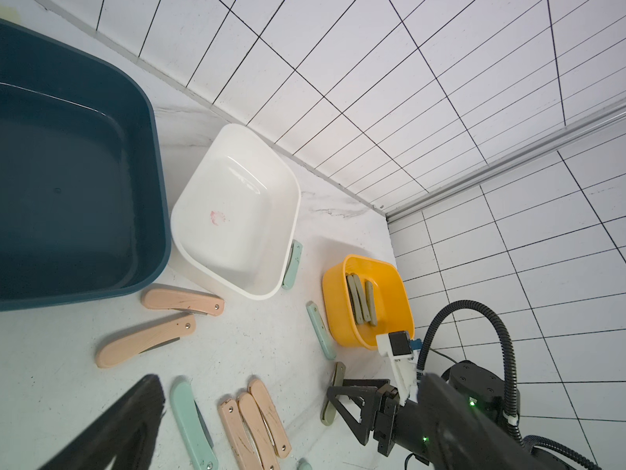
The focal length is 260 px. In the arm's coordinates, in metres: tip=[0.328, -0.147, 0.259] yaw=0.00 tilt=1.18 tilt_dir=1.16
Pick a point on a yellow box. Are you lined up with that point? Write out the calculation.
Yellow box: at (353, 335)
Where the gripper would land if lowered vertically: (103, 398)
Offset right in the picture: about 0.327 m
Offset up in the picture: about 0.089 m
Picture right, in the arm's axes = (cos(yaw), sin(yaw)) = (cos(0.00), sin(0.00)) = (1.000, 0.000)
Picture up, in the arm's axes = (-sin(yaw), cos(yaw)) = (0.000, 1.000)
Move = offset right * picture right + offset up * picture up = 0.327 * (1.000, 0.000) + 0.089 * (0.000, 1.000) = (0.327, 0.089) m
New position = tip + move = (0.328, -0.147) + (0.327, 0.089) = (0.655, -0.058) m
Distance to move = sqrt(0.327^2 + 0.089^2) = 0.339 m
Lined up (within 0.02 m)? 0.339 >= 0.02, so no
